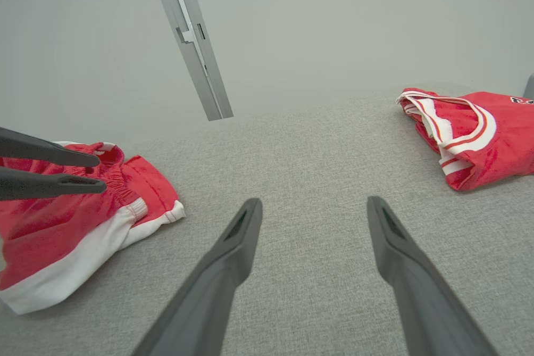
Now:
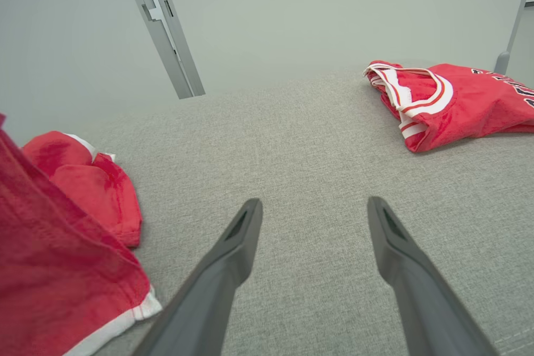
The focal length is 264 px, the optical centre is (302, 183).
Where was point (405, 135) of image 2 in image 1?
[446, 171]
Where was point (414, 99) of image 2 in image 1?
[455, 133]
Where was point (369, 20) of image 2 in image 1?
[396, 41]
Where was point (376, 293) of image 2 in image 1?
hidden
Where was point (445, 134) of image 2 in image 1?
[490, 173]
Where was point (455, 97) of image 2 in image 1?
[498, 132]
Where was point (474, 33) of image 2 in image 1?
[505, 54]
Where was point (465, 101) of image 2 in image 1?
[510, 137]
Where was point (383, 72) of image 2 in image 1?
[419, 102]
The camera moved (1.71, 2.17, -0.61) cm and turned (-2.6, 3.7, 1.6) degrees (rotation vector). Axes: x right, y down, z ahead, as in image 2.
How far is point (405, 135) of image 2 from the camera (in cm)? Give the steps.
Same point in image 1: (446, 171)
Lens distortion: small
Corrected for the turn = (446, 171) rotated by (2.6, -3.7, -1.6) degrees = (425, 156)
Parallax in y = 156 - 135 = 21 px
Pixels from centre = 156 - 183 = -27 px
Depth = (focal length * move down - pixels from centre * move ahead) / parallax = (264 * 2.17 - (-27) * (-0.61)) / 21 = (572.88 - 16.47) / 21 = 556.41 / 21 = 26.5 cm
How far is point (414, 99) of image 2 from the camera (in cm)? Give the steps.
Same point in image 1: (455, 133)
Lens distortion: small
Corrected for the turn = (455, 133) rotated by (2.6, -3.7, -1.6) degrees = (433, 118)
Parallax in x = 433 - 414 = 19 px
Pixels from centre = 433 - 302 = 131 px
Depth = (focal length * move right - pixels from centre * move ahead) / parallax = (264 * 1.71 - 131 * (-0.61)) / 19 = (451.44 - (-79.91)) / 19 = 531.35 / 19 = 28.0 cm
